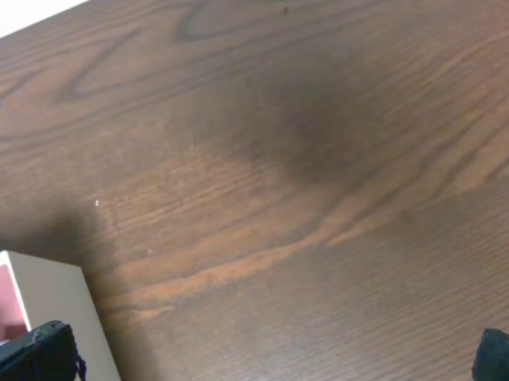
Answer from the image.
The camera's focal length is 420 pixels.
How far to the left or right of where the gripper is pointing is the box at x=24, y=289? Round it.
7 inches left.
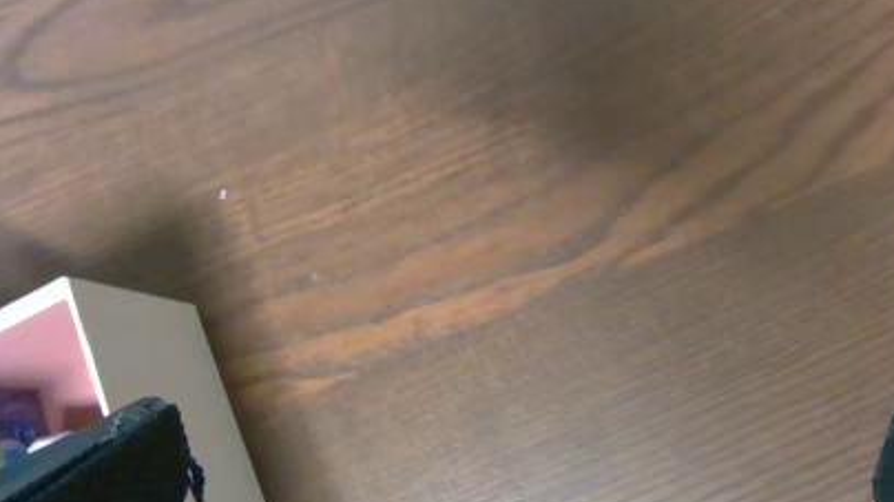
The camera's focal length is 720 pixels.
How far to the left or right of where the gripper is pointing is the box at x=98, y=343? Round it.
7 inches left.
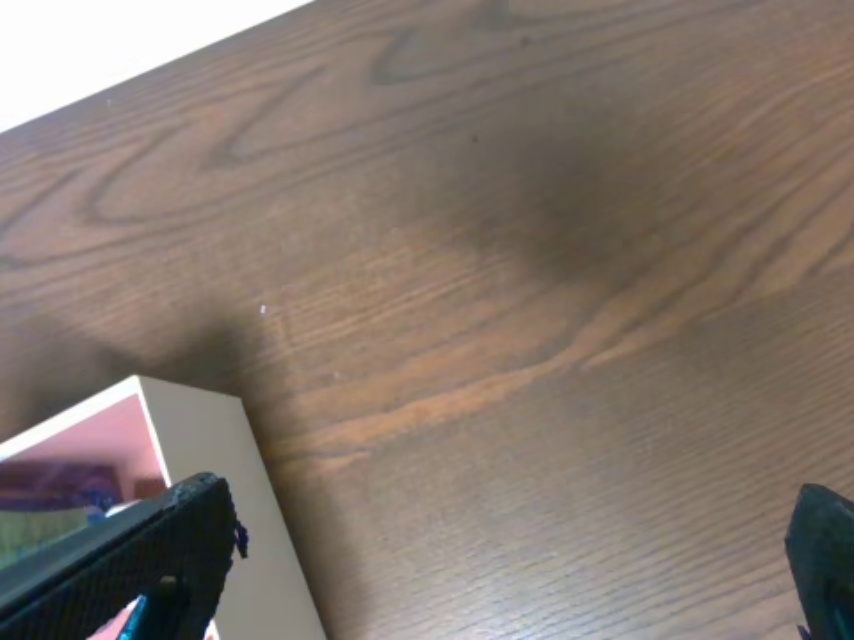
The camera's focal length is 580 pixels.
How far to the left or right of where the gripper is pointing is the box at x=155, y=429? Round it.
7 inches left.
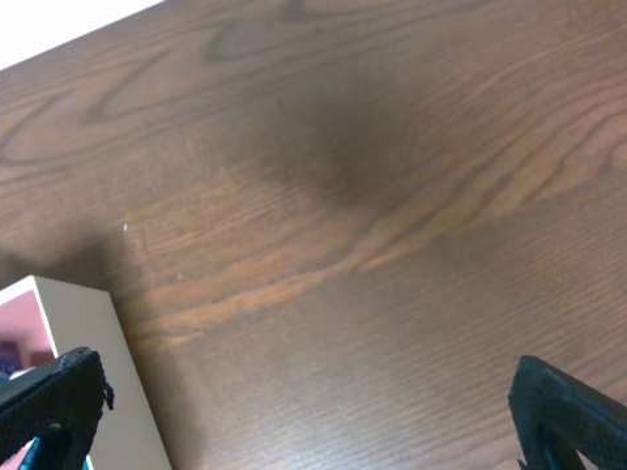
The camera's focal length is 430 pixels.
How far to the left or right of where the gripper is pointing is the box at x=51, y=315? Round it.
7 inches left.
